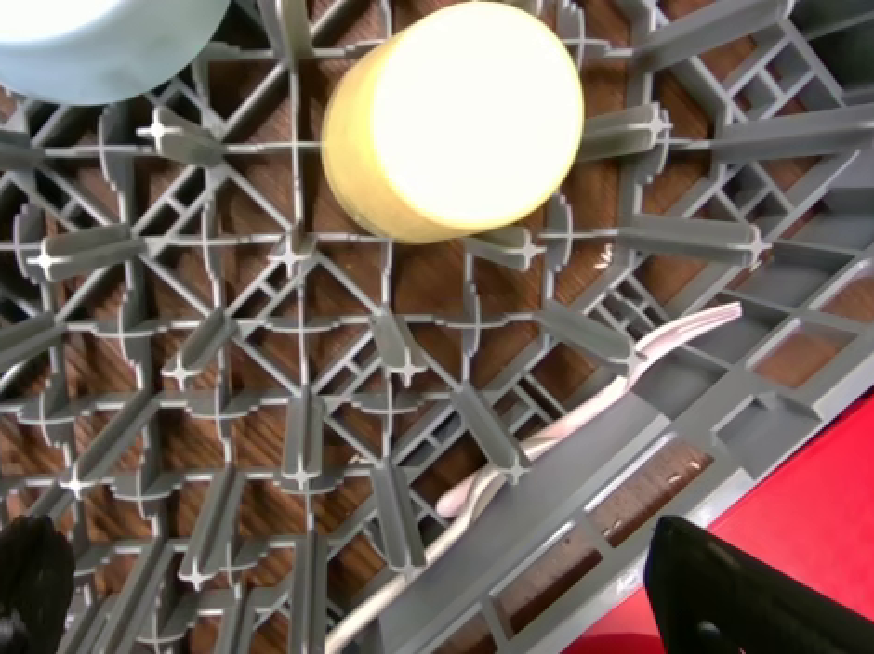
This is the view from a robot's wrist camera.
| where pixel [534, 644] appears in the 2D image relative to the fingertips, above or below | below |
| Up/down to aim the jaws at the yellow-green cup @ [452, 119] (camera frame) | up |
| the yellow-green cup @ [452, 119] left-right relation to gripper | right |
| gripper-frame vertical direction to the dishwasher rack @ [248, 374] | down |
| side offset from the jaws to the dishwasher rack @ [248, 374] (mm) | left 50 |
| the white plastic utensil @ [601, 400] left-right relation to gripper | right |
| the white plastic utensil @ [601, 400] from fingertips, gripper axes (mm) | right 107, down 70 and forward 155 |
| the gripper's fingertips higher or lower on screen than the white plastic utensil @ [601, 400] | lower |
